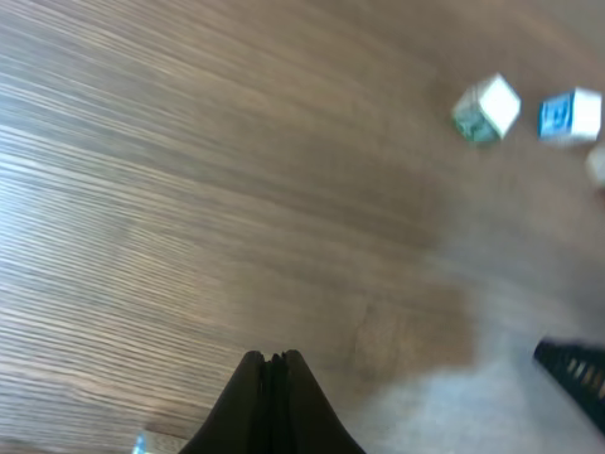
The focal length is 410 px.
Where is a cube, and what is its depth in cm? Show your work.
Location: (485, 111)
Opposite edges: (469, 88), (504, 133)
Span in pixels = √((504 − 469)² + (133 − 88)²) = 57 px
Physical span ≈ 4.1 cm
Depth = focal length × physical span ÷ span in pixels = 410 × 4.1 ÷ 57 = 29.5 cm
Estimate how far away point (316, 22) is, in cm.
27.3
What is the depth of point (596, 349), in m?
0.252
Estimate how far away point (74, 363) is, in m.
0.218
